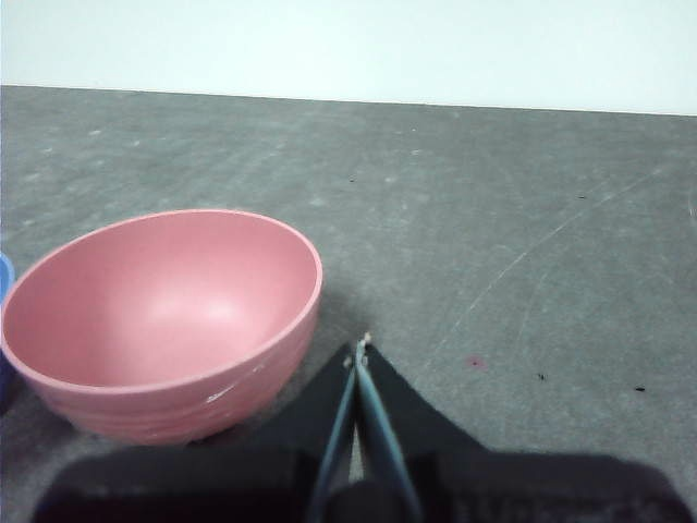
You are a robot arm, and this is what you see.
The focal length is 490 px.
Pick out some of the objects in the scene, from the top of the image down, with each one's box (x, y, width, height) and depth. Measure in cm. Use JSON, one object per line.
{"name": "pink bowl", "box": [2, 210, 320, 235], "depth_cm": 31.7}
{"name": "blue bowl", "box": [0, 253, 15, 151], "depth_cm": 26.9}

